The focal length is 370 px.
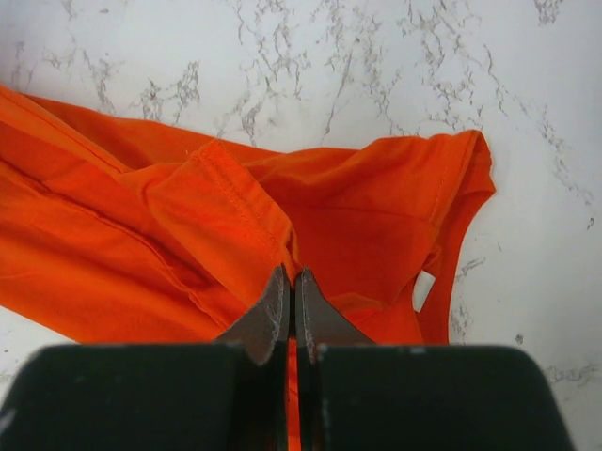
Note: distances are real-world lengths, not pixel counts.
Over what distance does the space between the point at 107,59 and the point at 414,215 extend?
0.359 m

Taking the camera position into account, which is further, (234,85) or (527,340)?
(234,85)

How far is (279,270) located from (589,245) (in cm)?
23.4

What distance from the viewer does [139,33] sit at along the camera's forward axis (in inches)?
15.47

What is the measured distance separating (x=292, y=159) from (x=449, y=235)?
0.442ft

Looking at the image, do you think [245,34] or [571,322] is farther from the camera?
[245,34]

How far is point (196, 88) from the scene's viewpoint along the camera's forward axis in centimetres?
35.6

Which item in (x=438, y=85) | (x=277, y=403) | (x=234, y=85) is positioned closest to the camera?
(x=277, y=403)

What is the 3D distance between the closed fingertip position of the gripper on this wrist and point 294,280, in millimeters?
19

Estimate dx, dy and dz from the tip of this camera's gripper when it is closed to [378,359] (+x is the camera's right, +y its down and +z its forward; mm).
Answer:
(9, -9, -116)

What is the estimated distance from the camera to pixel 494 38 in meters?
0.306

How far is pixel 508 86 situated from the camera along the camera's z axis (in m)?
0.292

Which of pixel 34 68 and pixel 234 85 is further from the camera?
pixel 34 68

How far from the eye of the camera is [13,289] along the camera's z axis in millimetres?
326

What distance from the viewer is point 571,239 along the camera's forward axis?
0.253 metres

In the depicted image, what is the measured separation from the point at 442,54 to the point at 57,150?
14.65 inches

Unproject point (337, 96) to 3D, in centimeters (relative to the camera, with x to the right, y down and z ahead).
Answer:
(3.3, -11.4, 32.1)

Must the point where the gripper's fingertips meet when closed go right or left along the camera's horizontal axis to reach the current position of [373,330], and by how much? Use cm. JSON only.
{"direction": "right", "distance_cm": 5.3}

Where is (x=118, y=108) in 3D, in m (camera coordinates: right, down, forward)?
(-0.183, -0.120, 0.370)

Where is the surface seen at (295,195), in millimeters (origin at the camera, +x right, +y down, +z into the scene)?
(-3, -24, 289)

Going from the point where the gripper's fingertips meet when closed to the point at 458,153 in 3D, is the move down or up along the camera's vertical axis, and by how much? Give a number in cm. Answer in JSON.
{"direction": "up", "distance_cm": 7.4}

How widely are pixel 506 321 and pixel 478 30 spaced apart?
24.1cm

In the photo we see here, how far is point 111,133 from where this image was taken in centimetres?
34.7

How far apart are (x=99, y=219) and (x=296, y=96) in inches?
8.20

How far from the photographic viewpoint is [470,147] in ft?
0.884

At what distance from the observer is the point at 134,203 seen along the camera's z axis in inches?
12.97

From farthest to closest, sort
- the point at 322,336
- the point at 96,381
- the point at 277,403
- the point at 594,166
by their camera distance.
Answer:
the point at 594,166 → the point at 322,336 → the point at 277,403 → the point at 96,381
